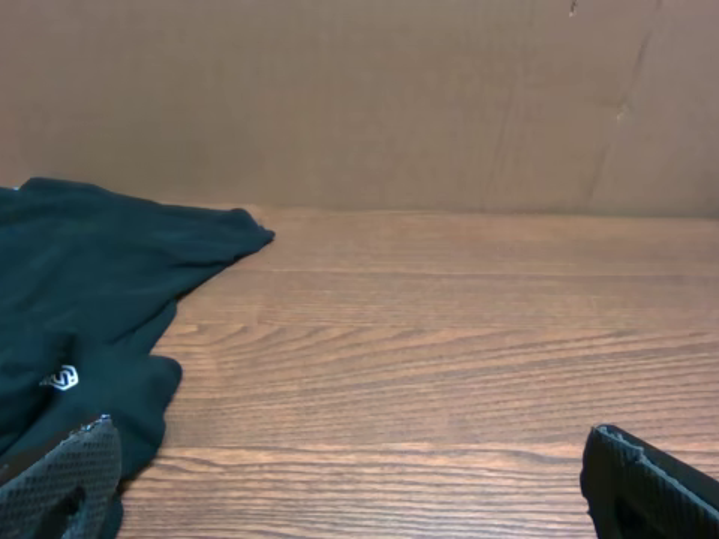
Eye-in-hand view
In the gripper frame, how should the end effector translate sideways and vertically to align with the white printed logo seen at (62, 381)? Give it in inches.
Shift 7.3 in to the left and 4.9 in down.
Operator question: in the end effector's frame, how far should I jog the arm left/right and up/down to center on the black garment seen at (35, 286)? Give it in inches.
To line the gripper up with the black garment seen at (35, 286) in its own frame, it should move 10.2 in to the left and 4.4 in down.
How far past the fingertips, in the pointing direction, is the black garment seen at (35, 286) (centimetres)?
About 27.5 cm along the axis.
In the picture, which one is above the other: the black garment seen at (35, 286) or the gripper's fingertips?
In the picture, the black garment seen at (35, 286) is above the gripper's fingertips.
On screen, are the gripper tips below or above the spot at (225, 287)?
In the 2D image, the gripper tips are below the spot at (225, 287).
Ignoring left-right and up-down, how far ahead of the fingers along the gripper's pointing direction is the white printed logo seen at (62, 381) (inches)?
6.7 in.
